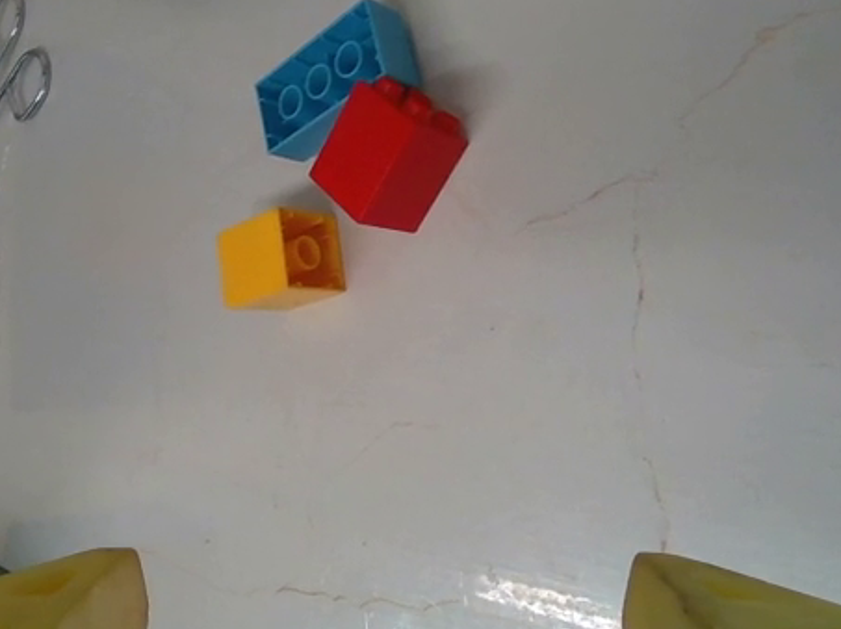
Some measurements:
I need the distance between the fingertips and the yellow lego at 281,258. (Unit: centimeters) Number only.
18.9
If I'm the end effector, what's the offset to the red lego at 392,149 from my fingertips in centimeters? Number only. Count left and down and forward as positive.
(-0.3, -1.7, 16.6)
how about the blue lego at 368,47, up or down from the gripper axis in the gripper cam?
up
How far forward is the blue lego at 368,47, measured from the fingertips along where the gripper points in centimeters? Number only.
20.7
